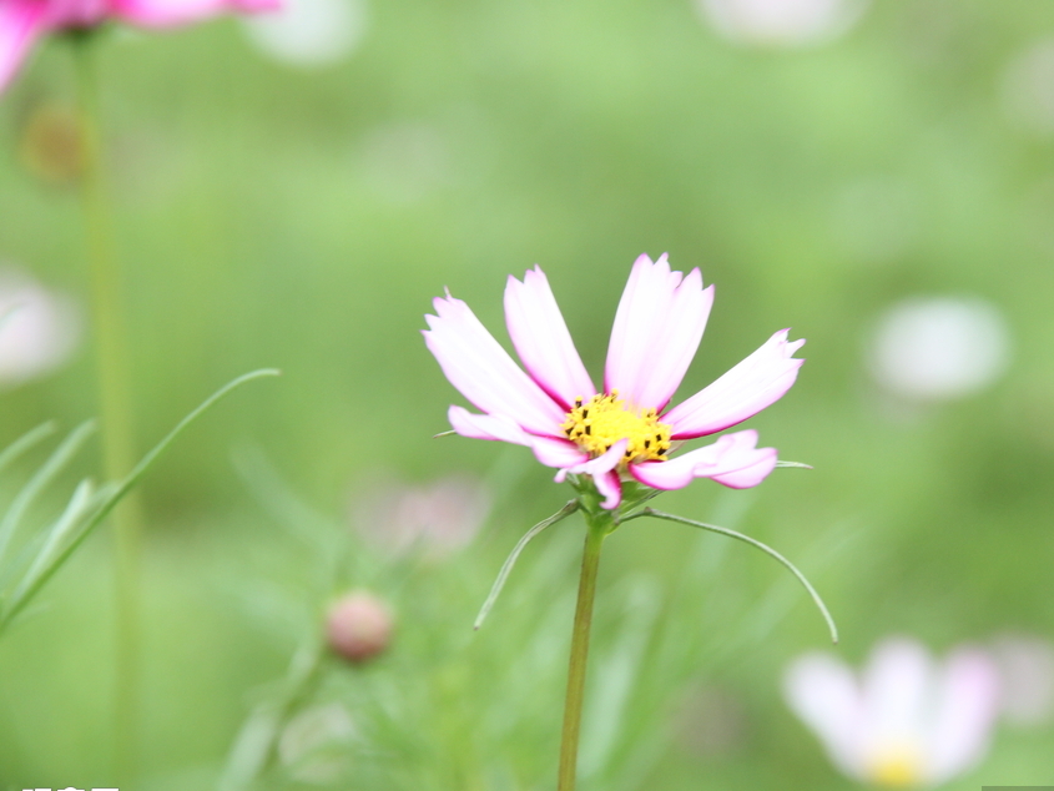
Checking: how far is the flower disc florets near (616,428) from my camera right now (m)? 0.266 m
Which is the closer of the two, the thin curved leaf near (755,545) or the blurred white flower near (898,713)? the thin curved leaf
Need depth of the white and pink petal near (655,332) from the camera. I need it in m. 0.270 m
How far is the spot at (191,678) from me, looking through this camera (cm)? 58.6 cm
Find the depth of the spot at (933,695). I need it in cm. 53.2 cm
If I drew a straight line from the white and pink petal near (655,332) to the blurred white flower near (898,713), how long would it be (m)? 0.270 m
